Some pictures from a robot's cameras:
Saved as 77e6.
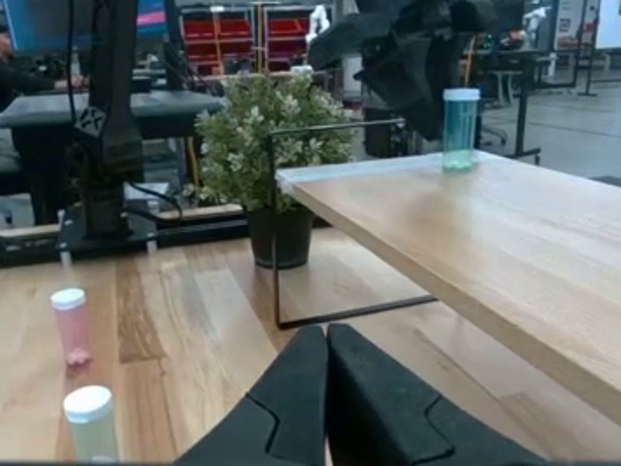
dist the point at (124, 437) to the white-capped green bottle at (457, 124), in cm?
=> 33.8
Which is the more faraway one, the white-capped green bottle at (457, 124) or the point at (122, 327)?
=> point at (122, 327)
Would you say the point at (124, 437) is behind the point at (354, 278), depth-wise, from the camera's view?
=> no
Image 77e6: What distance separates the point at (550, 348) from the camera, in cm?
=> 19.7
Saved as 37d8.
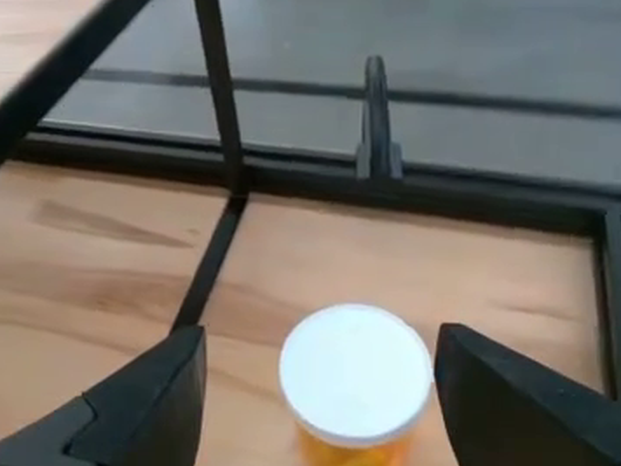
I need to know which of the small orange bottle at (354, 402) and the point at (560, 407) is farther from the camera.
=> small orange bottle at (354, 402)
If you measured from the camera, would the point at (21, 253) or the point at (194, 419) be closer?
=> point at (194, 419)
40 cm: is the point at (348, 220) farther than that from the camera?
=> no
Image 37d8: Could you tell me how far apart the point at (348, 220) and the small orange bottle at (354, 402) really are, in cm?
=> 15.6
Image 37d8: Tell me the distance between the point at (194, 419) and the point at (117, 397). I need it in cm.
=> 2.2
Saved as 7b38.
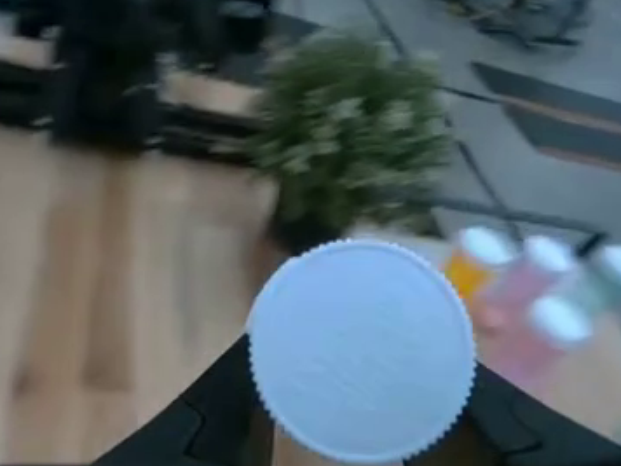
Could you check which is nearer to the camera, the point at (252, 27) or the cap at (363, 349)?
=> cap at (363, 349)
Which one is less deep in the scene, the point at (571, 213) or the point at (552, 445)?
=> point at (552, 445)
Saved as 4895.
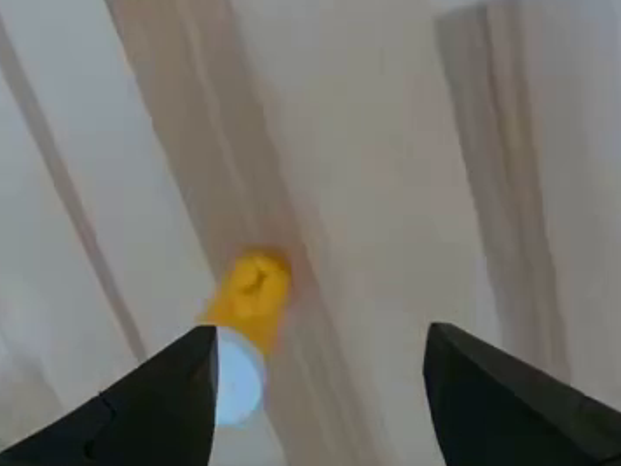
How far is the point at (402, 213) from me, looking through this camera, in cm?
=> 17.9
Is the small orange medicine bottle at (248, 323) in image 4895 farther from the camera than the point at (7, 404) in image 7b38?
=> no
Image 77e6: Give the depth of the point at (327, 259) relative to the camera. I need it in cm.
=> 69.5
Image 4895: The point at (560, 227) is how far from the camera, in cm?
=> 17.4
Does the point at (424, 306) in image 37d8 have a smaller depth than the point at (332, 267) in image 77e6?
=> yes
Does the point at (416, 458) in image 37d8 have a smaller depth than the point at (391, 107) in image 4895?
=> no
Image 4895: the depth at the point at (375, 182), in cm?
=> 17.7
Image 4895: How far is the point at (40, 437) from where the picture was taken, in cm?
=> 6.0
